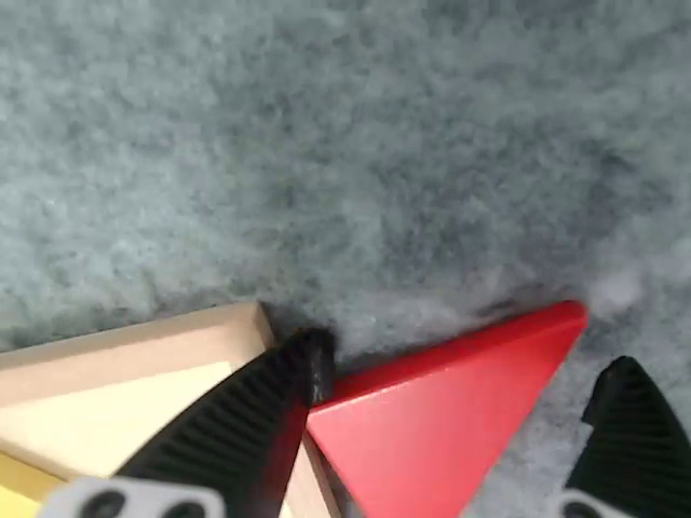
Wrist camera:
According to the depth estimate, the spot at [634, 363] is 104mm from the camera.
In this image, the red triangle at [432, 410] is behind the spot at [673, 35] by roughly 36mm.
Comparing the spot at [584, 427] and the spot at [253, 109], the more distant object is the spot at [584, 427].
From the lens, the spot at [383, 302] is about 111mm away.
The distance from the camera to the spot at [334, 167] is 96mm.
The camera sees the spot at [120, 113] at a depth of 93mm.
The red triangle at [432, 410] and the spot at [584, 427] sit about 42mm from each other.
